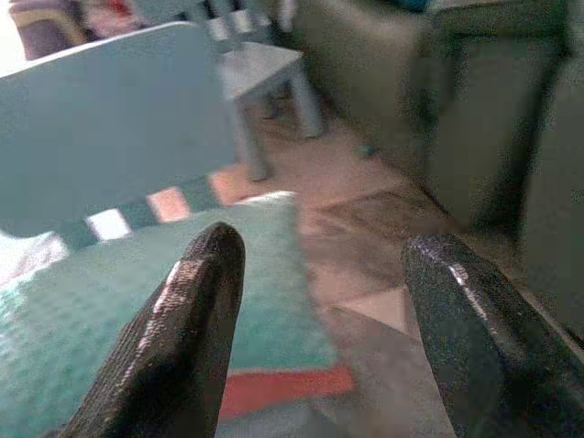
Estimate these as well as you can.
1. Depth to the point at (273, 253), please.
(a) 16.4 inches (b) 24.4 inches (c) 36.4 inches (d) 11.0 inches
a
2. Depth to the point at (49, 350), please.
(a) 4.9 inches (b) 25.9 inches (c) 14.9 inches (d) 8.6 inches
c
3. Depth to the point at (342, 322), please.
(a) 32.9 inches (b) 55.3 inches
a
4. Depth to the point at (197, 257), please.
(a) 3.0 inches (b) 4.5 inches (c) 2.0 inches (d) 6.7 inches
a
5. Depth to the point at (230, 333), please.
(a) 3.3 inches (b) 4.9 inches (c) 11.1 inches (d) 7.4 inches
a
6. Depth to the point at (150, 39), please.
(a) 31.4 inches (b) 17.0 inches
b
